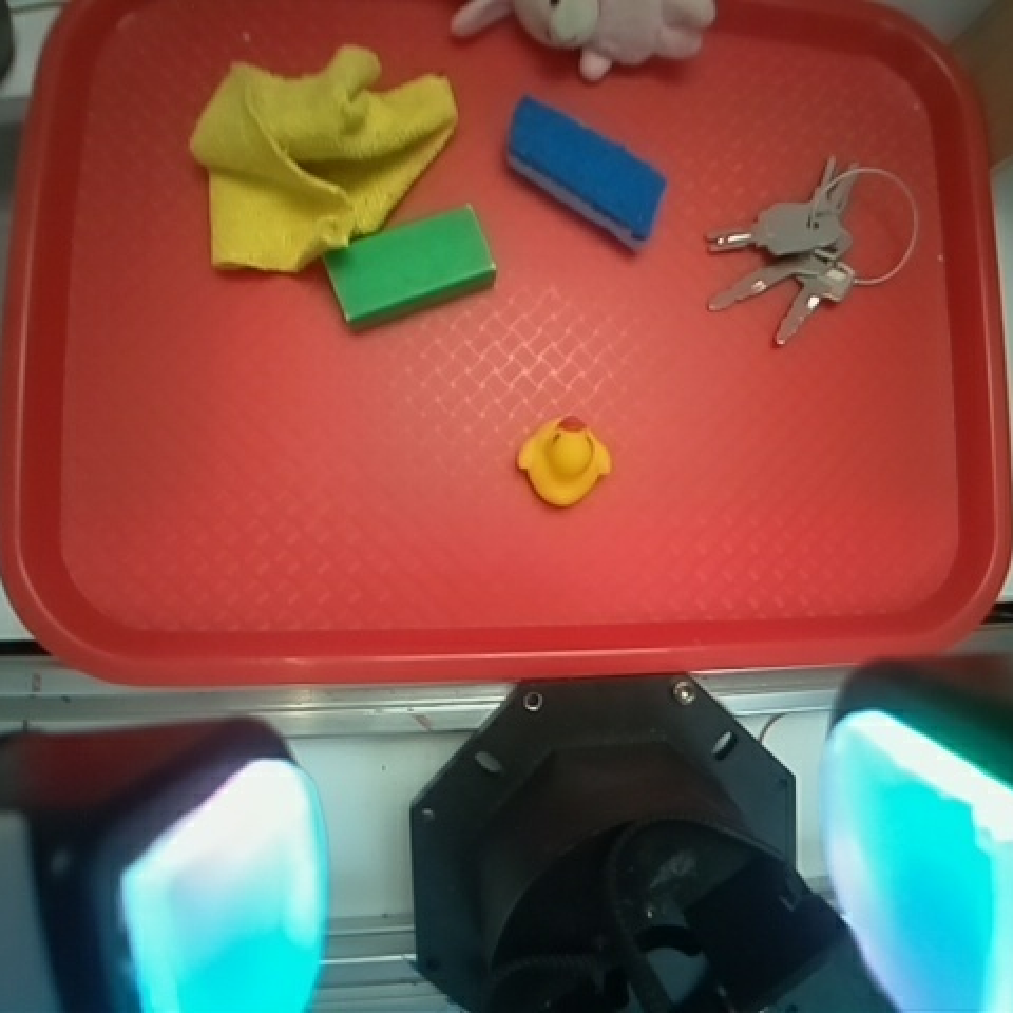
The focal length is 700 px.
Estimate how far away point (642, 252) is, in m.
0.286
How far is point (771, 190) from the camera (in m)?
0.298
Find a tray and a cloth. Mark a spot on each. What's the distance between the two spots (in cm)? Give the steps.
Tray: pixel (260, 549), depth ≈ 25.7 cm
Cloth: pixel (311, 159), depth ≈ 24.1 cm
Gap across the image ≈ 14.2 cm
Depth gap = 25.7 − 24.1 = 1.6 cm
Straight-line distance = √(gap across the image² + depth gap²) = √(14.2² + 1.6²) = 14.3 cm
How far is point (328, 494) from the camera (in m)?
0.262
